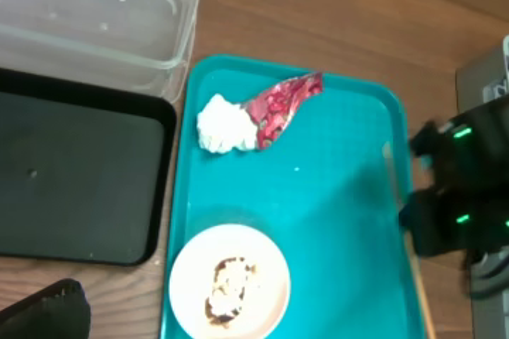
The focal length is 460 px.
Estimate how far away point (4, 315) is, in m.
0.074
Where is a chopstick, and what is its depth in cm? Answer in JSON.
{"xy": [388, 150], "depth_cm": 63.8}
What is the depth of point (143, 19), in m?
0.575
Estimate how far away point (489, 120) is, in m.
0.369
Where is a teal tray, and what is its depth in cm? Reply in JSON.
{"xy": [306, 189], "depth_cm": 57.4}
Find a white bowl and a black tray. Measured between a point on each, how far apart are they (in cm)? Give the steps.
White bowl: pixel (228, 240), depth ~ 48.3 cm
Black tray: pixel (14, 160), depth ~ 47.1 cm
Gap across the image ~ 23.5 cm
Depth gap = 48.3 - 47.1 = 1.2 cm
Distance = sqrt(gap across the image**2 + depth gap**2) = sqrt(23.5**2 + 1.2**2) = 23.5 cm
